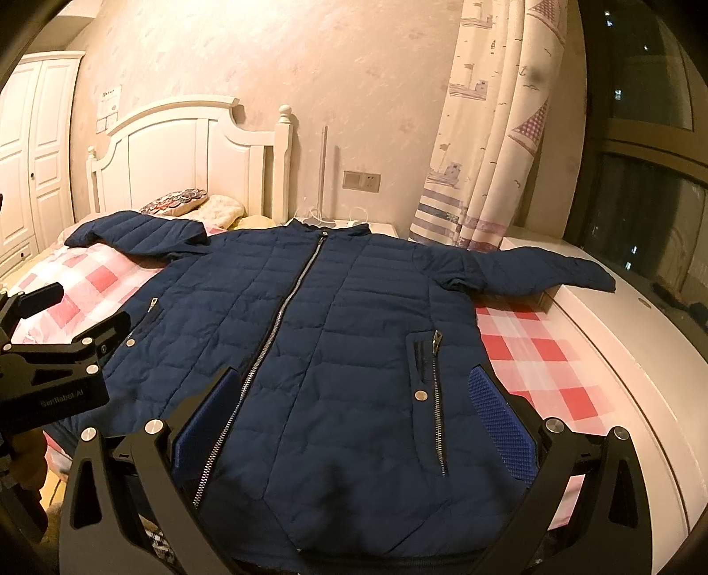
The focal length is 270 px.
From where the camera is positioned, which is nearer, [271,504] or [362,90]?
[271,504]

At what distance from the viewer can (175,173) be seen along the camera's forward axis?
1.113 m

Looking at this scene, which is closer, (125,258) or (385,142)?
(125,258)

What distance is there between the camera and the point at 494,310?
421 millimetres

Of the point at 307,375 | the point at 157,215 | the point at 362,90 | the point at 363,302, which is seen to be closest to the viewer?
the point at 307,375

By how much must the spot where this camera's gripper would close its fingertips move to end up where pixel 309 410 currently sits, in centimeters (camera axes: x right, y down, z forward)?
(-3.9, 6.2, 8.3)

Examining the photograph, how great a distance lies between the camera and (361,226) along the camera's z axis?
62.7 centimetres

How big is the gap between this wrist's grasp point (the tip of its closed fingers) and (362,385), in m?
0.123

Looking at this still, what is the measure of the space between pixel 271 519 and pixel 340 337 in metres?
0.203

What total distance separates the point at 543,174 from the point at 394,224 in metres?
0.756

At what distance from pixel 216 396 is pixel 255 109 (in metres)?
1.375

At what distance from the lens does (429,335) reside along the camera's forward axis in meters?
0.313

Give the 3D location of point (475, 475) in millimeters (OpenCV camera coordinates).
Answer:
(95, 144, 164)

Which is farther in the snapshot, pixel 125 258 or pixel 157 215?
pixel 157 215

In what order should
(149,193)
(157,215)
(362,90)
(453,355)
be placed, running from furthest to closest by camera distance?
(149,193)
(362,90)
(157,215)
(453,355)

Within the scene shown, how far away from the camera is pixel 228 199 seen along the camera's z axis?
1145mm

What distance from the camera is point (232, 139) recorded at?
1.048 m

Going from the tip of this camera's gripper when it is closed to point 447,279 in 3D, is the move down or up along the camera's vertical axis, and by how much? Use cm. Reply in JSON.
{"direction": "up", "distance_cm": 5.8}

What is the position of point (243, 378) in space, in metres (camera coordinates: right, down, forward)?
(-0.105, 0.080, 0.233)

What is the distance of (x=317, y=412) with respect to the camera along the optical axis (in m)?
0.212

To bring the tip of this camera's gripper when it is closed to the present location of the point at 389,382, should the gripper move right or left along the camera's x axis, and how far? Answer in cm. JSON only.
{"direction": "right", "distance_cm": 3.1}

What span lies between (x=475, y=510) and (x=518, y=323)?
335mm

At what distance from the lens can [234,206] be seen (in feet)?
3.740

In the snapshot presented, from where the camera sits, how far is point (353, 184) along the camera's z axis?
1216mm

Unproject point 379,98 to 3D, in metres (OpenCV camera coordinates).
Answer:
(0.109, -0.879, 1.002)

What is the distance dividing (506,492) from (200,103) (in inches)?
62.16

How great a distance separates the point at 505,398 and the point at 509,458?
23mm
